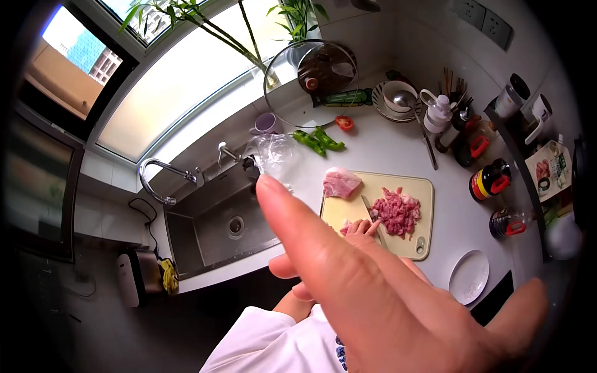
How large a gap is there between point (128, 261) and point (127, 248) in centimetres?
13.5

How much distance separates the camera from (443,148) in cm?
55.6

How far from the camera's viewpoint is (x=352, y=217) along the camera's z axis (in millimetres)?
595

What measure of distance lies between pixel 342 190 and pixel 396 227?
22.0 centimetres

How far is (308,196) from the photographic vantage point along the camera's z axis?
67.2 cm

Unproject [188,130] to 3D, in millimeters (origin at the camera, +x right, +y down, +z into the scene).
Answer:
(-481, -241, 750)

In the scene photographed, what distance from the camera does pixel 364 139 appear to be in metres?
0.673

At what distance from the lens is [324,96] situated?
28.97 inches

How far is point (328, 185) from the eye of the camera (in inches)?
25.24

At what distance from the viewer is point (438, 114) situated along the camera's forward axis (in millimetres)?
430

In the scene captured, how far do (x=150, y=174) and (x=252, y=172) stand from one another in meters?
0.648

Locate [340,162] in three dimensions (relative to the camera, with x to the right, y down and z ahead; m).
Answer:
(0.167, -0.076, 0.675)

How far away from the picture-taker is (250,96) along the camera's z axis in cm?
70.0

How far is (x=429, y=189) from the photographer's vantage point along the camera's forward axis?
1.793 feet

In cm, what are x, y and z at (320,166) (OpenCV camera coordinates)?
(9.5, -6.4, 69.7)

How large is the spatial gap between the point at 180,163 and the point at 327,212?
0.706m
